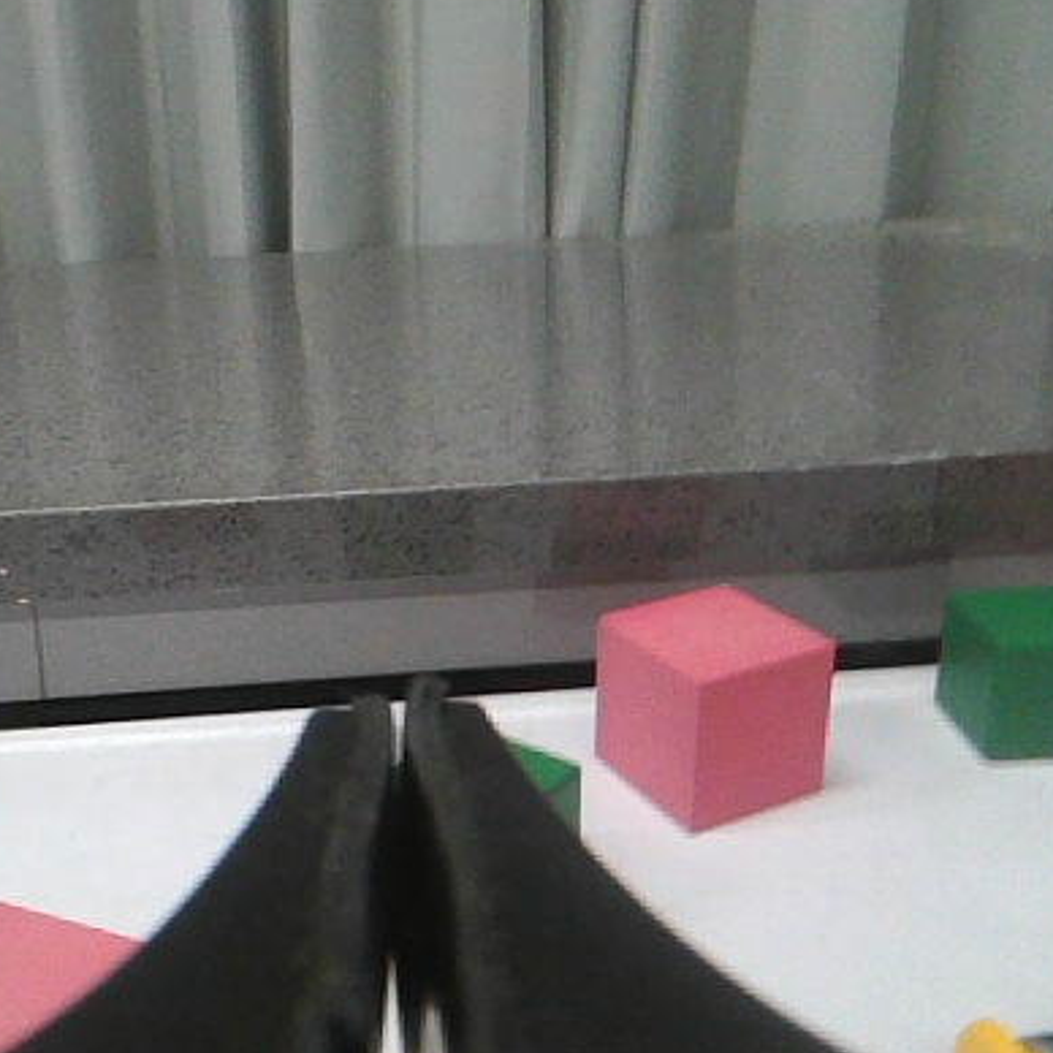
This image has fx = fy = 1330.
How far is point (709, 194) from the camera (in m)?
1.167
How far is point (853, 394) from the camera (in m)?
0.629
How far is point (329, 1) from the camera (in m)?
1.064
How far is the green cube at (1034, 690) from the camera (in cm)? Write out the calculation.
True size ≈ 6.5 cm
Endpoints: (1034, 587), (1034, 755)
Size in pixels = 755 - 587 = 168 px
Depth = focal length · true size / size in pixels = 1330 · 6.5 / 168 = 51.5 cm
